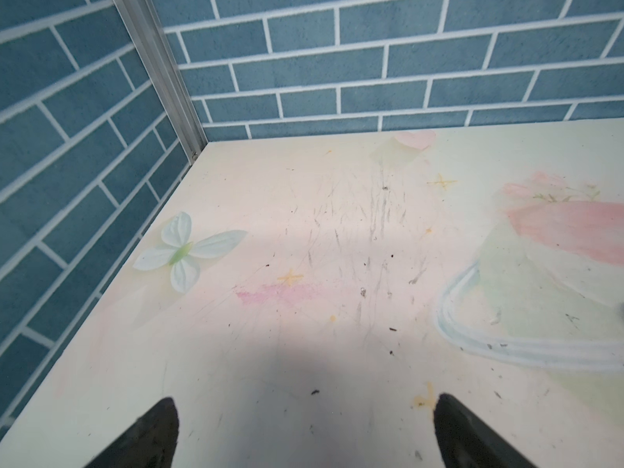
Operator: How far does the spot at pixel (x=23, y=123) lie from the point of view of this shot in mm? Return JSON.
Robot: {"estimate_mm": 252}
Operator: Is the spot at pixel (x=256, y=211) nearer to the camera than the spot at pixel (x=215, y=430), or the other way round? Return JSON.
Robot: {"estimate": "spot at pixel (x=215, y=430)"}
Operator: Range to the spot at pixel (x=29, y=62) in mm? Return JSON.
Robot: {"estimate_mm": 260}
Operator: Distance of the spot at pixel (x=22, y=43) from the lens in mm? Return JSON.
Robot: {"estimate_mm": 256}
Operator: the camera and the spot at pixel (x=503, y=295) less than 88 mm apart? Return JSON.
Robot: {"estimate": false}
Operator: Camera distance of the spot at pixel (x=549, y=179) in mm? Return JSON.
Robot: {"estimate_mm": 286}
